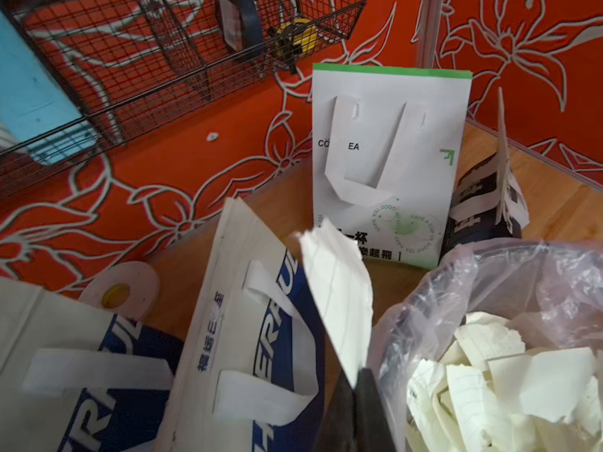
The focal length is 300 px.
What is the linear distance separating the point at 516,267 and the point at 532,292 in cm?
4.0

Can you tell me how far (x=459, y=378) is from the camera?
0.731 feet

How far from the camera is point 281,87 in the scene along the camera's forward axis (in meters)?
0.59

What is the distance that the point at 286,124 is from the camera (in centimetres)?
63.9

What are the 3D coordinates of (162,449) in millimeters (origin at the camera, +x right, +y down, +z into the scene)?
(-72, 113, 186)

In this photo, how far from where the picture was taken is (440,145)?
36.3cm

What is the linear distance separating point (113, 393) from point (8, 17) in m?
0.31

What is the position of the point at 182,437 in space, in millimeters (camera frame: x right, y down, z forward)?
(-65, 113, 195)

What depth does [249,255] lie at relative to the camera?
0.929ft

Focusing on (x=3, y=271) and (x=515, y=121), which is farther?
(x=515, y=121)

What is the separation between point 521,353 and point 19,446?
1.217ft

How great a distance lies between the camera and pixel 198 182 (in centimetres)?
60.1

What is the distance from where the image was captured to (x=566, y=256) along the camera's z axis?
0.639ft

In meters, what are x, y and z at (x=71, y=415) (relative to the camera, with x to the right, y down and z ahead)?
(-0.172, 0.135, 0.277)

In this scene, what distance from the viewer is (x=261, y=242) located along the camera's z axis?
0.980 ft

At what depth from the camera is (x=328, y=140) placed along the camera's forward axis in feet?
1.35

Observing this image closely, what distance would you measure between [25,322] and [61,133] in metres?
0.15

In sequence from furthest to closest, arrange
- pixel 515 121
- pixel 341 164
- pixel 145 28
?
pixel 515 121 > pixel 145 28 > pixel 341 164

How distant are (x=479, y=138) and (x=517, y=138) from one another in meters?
0.13

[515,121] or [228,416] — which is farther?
[515,121]

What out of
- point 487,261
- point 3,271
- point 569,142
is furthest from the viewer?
point 569,142

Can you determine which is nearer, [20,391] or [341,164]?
[20,391]

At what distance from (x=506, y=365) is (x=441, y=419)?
7.2cm
